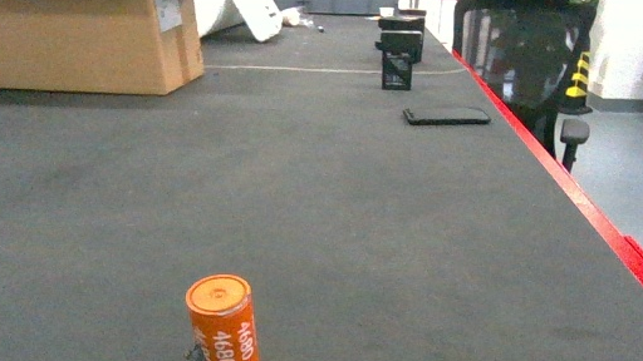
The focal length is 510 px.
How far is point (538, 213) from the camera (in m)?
0.680
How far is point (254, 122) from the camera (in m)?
1.009
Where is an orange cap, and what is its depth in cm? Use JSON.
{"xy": [224, 334], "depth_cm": 35.1}
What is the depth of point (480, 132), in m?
0.983
